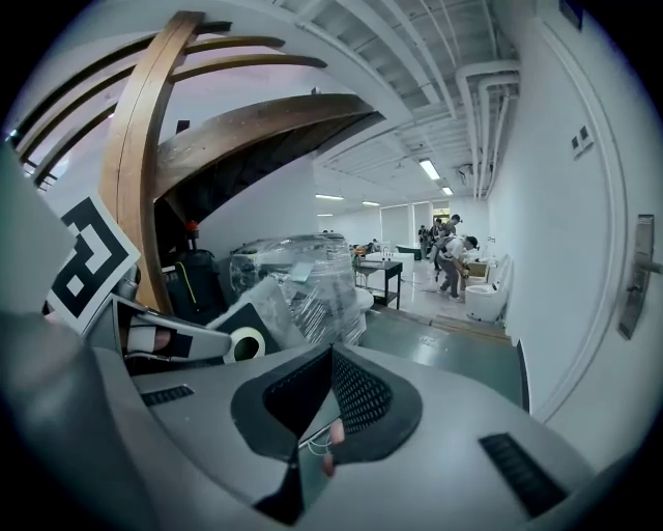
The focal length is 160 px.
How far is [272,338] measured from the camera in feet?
0.747

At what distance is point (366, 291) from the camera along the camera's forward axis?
1.586 meters

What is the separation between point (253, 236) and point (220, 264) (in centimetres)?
49.5

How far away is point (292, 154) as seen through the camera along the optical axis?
153.1 centimetres

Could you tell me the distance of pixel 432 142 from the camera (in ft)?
6.118

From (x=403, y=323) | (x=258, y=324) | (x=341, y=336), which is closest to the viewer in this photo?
(x=258, y=324)

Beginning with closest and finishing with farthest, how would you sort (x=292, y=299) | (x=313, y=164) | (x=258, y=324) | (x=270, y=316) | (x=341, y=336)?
(x=258, y=324) → (x=270, y=316) → (x=292, y=299) → (x=341, y=336) → (x=313, y=164)

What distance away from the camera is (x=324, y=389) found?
9.7cm

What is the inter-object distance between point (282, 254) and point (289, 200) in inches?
63.60

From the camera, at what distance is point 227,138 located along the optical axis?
466 mm

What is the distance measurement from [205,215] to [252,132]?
1226 mm

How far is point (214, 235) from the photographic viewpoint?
143.4cm

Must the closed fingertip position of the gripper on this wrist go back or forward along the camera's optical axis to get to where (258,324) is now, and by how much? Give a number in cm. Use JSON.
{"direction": "forward", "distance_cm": 9.6}

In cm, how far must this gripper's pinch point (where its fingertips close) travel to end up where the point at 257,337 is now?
13.9

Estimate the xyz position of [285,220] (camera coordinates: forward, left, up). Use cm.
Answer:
(200.0, 60.9, 62.4)

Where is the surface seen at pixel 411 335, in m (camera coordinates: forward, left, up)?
(1.425, -0.826, -0.700)

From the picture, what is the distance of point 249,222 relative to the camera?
1671mm

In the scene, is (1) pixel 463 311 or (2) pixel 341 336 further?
(1) pixel 463 311

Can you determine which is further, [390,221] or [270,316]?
[390,221]

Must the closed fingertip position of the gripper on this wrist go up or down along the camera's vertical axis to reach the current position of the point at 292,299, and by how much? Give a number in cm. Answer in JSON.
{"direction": "down", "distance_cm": 10.0}

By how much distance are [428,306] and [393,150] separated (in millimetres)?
2725

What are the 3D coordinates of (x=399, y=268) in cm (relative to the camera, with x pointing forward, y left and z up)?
(223.0, -102.2, -1.5)

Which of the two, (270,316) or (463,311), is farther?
(463,311)

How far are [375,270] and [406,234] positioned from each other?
10.194 feet

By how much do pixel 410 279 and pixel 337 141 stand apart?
3536 mm

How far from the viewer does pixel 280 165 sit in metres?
1.711

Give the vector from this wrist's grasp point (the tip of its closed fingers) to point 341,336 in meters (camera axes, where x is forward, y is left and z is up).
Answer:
(0.858, -0.074, -0.397)
